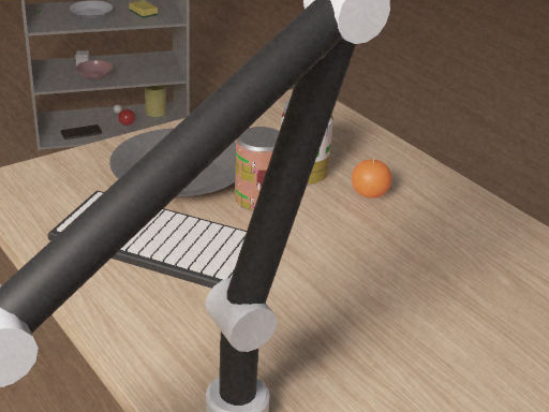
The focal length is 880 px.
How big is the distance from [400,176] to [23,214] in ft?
1.956

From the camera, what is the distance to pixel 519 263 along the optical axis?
49.18 inches

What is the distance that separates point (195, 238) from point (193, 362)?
0.766 ft

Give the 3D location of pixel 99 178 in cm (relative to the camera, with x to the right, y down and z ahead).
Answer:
(-27.7, -4.3, 138.8)

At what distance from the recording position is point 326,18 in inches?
29.13

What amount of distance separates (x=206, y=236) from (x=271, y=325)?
369mm

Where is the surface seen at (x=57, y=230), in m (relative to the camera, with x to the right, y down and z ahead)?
(-0.306, 0.034, 1.235)

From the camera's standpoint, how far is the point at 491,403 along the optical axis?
101.2 cm

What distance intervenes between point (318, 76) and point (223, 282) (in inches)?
9.64

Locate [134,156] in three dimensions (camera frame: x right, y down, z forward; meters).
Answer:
(-0.227, -0.081, 1.431)

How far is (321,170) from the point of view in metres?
1.390

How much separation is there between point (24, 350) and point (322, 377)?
48.7cm

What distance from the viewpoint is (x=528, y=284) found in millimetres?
1208

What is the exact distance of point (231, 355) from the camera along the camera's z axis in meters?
0.905

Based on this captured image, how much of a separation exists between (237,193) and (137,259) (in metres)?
0.210

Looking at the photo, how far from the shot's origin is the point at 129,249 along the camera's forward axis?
120.2cm

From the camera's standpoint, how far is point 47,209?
130.5cm

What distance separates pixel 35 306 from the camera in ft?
2.058
